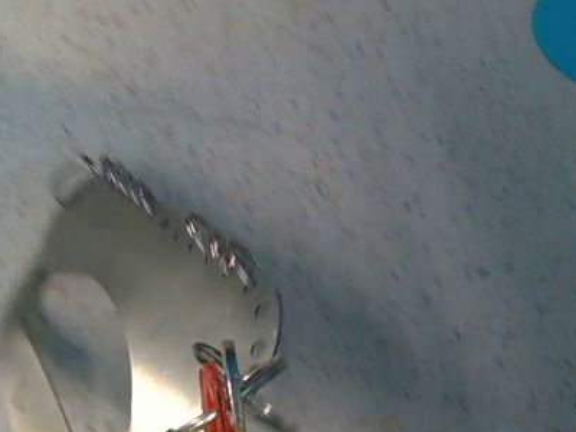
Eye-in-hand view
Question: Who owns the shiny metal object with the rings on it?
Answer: The photo doesn't show who owns it, so I can't tell.

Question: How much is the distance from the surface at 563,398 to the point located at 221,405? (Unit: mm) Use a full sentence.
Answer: The direct distance between the surface at 563,398 and the point located at 221,405 works out to 192 mm.

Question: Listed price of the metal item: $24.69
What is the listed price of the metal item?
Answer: $24.69

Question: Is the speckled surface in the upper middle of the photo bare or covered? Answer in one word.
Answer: Bare

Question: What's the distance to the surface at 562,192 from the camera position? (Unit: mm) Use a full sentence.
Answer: Measured from the camera, the surface at 562,192 is 265 mm away.

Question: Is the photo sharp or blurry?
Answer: Somewhat blurry

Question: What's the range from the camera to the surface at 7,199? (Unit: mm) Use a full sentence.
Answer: From the lens, the surface at 7,199 is about 230 mm away.

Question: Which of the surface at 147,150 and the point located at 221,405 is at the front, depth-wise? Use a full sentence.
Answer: Depth-wise, of the surface at 147,150 and the point located at 221,405, the nearer is the point located at 221,405.

